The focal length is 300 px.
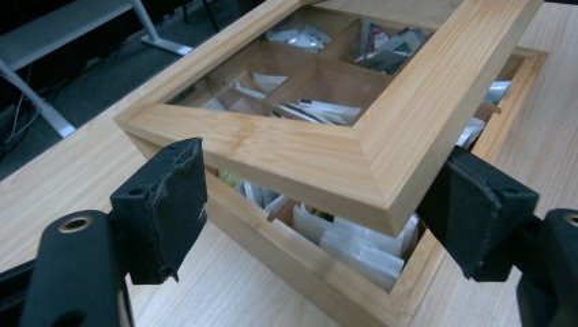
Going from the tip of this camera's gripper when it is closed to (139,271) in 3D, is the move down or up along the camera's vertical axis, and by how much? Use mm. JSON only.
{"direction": "down", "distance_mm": 23}

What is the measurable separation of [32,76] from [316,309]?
86.46 inches

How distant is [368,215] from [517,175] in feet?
0.77

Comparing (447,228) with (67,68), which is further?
(67,68)

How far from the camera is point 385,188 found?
6.9cm

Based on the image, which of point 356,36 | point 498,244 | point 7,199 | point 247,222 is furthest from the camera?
point 7,199

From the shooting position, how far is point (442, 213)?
0.08 metres

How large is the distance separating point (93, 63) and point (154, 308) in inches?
87.26

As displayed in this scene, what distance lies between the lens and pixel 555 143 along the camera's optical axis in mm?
251

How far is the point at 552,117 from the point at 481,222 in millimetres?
290

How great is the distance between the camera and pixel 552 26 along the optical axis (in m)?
0.36

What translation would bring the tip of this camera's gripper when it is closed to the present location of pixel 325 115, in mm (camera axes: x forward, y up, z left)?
(110, 38, -17)

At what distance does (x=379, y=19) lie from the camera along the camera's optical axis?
27.0 centimetres

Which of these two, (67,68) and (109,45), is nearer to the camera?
(67,68)

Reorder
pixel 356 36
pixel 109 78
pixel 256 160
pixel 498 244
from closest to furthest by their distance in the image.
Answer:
pixel 498 244 < pixel 256 160 < pixel 356 36 < pixel 109 78

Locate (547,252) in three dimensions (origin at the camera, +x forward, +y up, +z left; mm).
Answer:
(53, -16, -47)

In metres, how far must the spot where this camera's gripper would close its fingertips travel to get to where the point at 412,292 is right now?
0.07

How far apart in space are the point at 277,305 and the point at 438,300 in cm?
10.5

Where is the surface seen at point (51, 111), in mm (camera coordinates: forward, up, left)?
(1577, 284, 1279)

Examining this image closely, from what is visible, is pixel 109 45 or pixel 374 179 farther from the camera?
pixel 109 45

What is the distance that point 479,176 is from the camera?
67mm

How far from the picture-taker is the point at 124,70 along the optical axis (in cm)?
182.3

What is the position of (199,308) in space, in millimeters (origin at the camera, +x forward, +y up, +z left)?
(207, -102, 63)

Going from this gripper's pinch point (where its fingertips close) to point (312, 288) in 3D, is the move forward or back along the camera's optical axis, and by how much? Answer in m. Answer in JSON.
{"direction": "forward", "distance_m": 0.054}

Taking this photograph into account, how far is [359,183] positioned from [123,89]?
1.93 metres

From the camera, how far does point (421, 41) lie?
24.6 cm

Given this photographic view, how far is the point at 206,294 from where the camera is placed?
21.3 centimetres
